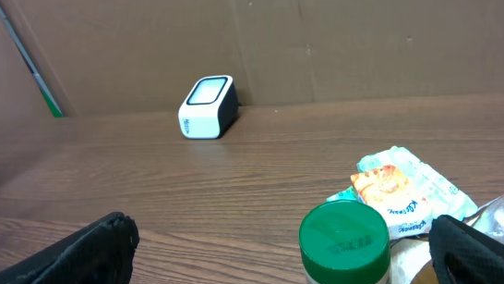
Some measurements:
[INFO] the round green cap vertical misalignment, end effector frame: down by 4 inches
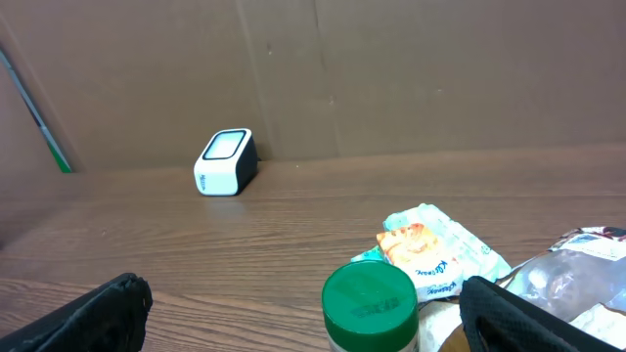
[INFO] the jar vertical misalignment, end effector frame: down by 4 inches
